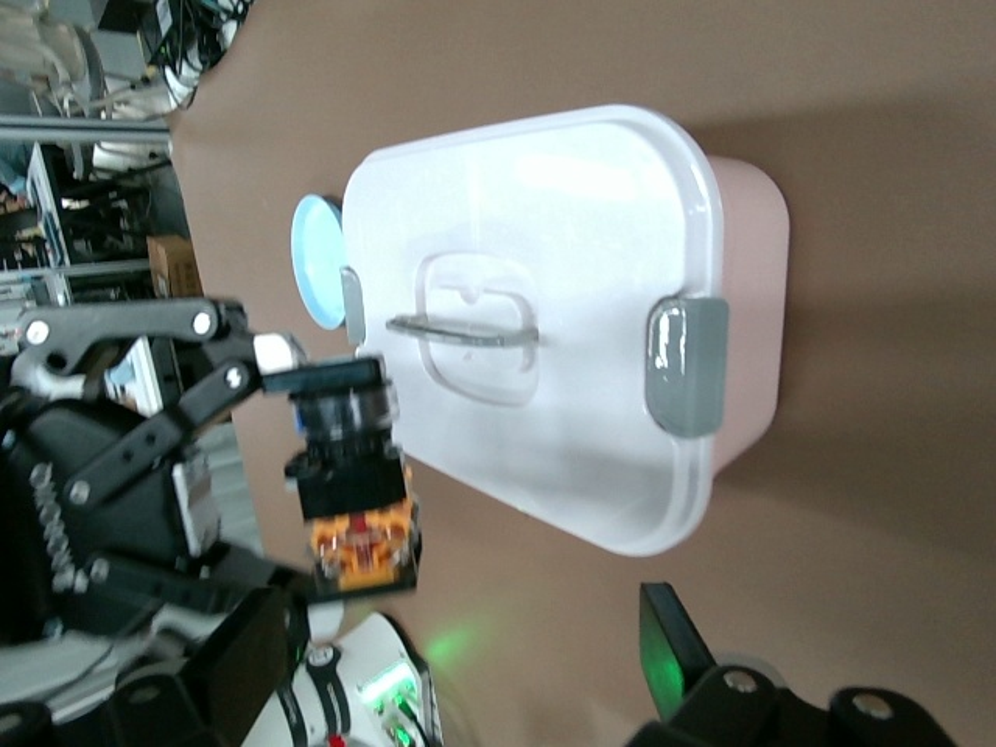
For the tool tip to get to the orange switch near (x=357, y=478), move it 1.3 inches left, 1.1 inches up and 0.7 inches forward.
